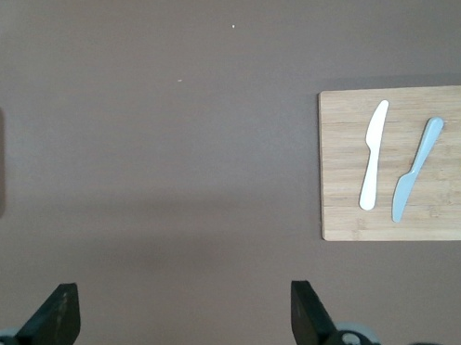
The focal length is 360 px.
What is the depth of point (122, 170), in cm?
62.0
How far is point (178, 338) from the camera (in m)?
0.60
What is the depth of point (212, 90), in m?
0.60
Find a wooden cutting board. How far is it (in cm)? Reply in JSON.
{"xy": [449, 207], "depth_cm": 54.9}
